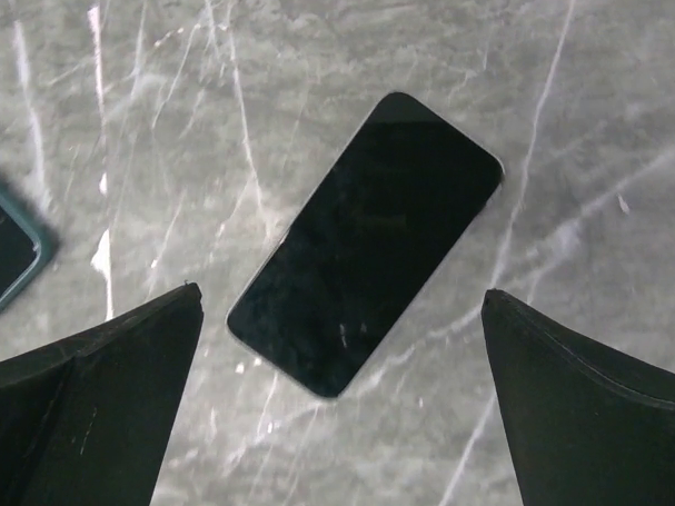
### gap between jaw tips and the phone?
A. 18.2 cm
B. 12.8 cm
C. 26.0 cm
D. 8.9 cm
D

